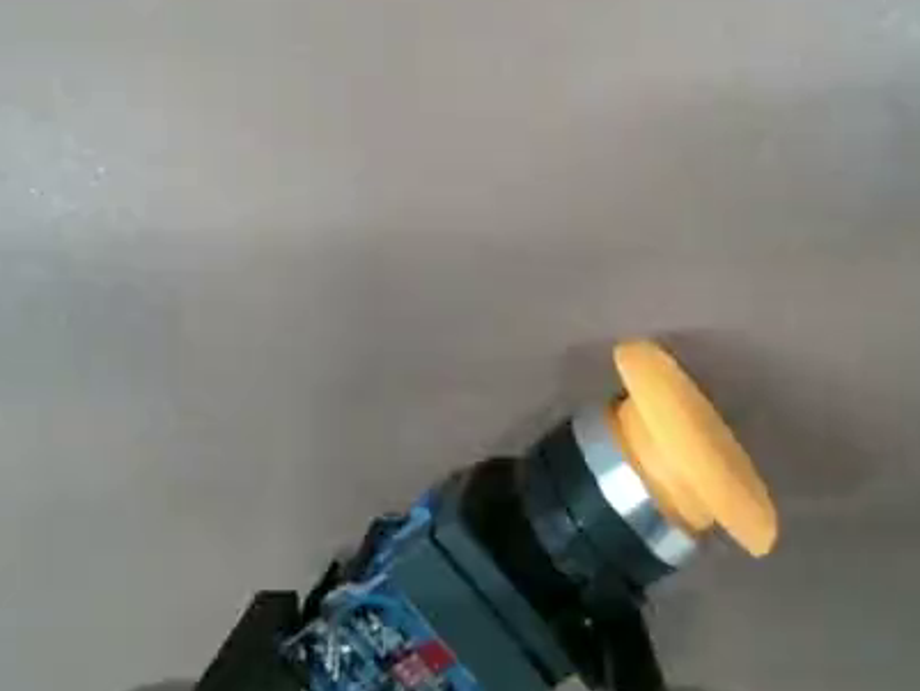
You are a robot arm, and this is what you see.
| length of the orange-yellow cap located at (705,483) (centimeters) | 4 |
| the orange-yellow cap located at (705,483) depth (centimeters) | 13 |
